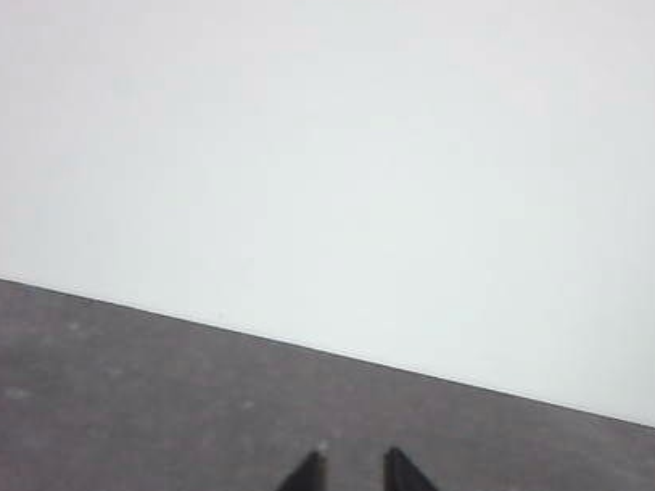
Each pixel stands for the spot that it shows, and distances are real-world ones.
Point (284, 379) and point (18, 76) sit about 0.373 metres from each other.
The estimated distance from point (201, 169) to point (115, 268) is 0.140 metres.
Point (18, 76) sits 0.700 metres from the camera.
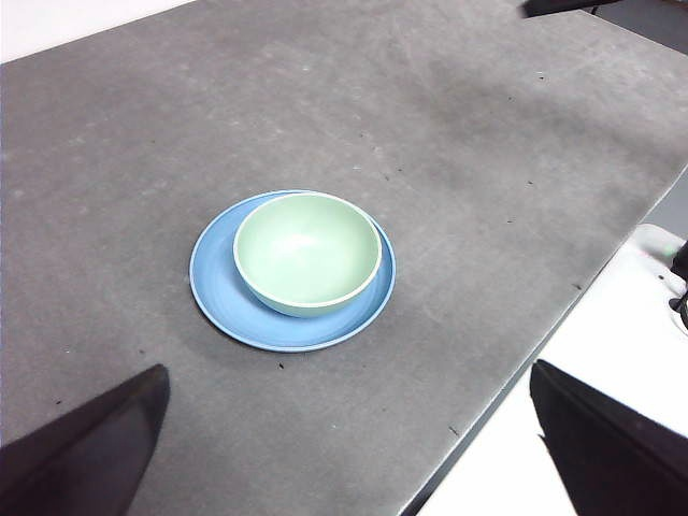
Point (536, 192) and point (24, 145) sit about 0.633 metres from each other.
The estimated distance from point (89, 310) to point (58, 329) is 0.030 metres.
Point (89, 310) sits 0.462 metres from the camera.
